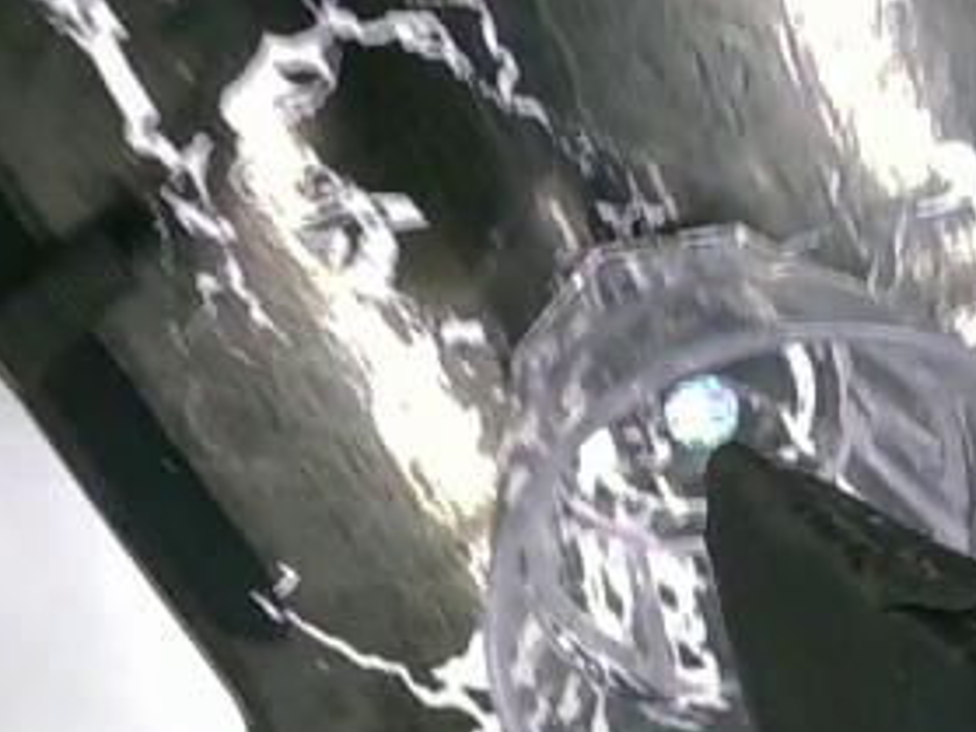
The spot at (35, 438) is 0.029 meters above the tabletop.
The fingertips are 0.111 meters off the tabletop.
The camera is 0.249 meters above the tabletop.
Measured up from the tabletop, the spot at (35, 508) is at 0.035 meters.
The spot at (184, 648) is 0.029 meters above the tabletop.
